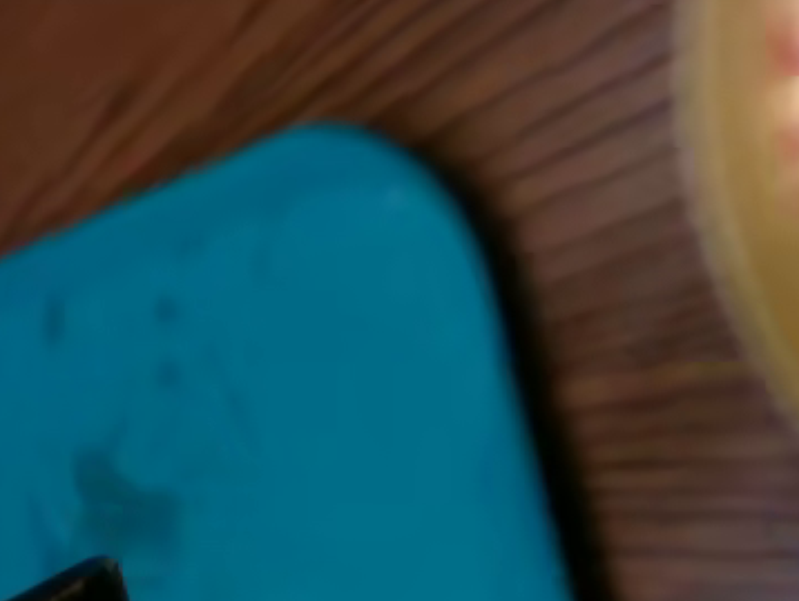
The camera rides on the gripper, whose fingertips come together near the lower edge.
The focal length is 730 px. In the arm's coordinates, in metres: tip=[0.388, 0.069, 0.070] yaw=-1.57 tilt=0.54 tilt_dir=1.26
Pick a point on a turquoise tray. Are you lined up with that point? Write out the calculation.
Turquoise tray: at (199, 394)
Going straight down, the gripper lands at: (649, 409)
Gap right in the image ≈ -0.148 m
Gap up in the image ≈ -0.025 m, ignoring height (the point only appears above the landing spot because of the viewpoint)
Image right, in the arm's axes = (cos(yaw), sin(yaw)) = (cos(-1.57), sin(-1.57)) = (0.001, -1.000)
Image up, in the arm's axes = (-sin(yaw), cos(yaw)) = (1.000, 0.001)
Move = gap right × image right + gap up × image up = -0.148 × (0.001, -1.000) + (-0.025) × (1.000, 0.001) = (-0.025, 0.148) m
New position = tip + move = (0.388, 0.069) + (-0.025, 0.148) = (0.363, 0.217) m
Length of the move = √((-0.025)² + 0.148²) = 0.150 m
Lined up (within 0.02 m)? 0.150 ≥ 0.02, so no
